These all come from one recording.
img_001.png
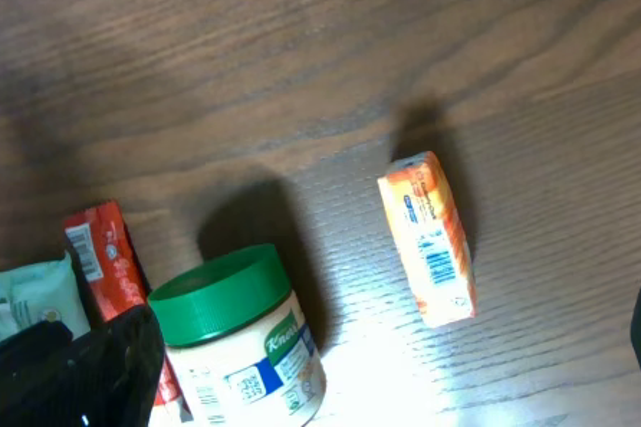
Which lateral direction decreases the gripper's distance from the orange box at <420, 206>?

Right

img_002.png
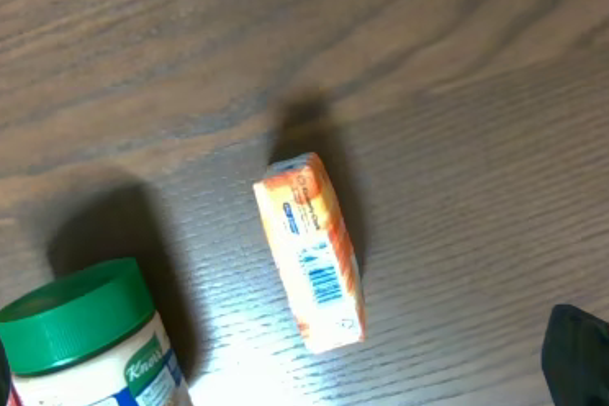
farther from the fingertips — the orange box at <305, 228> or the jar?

The jar

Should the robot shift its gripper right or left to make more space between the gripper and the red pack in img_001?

Right

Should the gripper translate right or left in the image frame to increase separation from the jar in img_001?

Right

